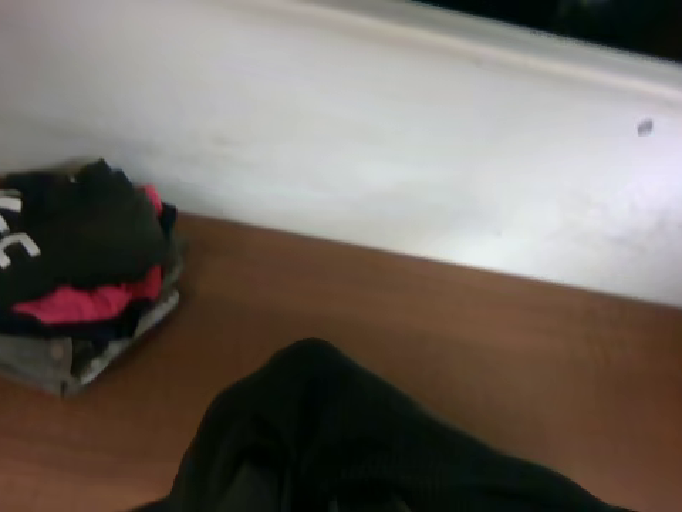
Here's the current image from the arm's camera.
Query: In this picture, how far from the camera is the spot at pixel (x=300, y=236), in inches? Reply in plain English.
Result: The distance between the lens and the spot at pixel (x=300, y=236) is 31.4 in.
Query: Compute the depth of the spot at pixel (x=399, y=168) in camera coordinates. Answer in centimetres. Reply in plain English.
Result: From the lens, the spot at pixel (x=399, y=168) is about 67.8 cm away.
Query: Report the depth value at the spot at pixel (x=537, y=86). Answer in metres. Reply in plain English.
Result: In camera coordinates, the spot at pixel (x=537, y=86) has a depth of 0.566 m.
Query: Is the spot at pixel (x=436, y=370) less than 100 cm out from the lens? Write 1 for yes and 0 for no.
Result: 1
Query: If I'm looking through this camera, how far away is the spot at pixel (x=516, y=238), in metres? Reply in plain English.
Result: The spot at pixel (x=516, y=238) lies at roughly 0.782 m from the camera.
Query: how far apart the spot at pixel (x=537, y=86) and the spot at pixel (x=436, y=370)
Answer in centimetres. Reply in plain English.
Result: Straight-line distance, the spot at pixel (x=537, y=86) to the spot at pixel (x=436, y=370): 41.2 cm.
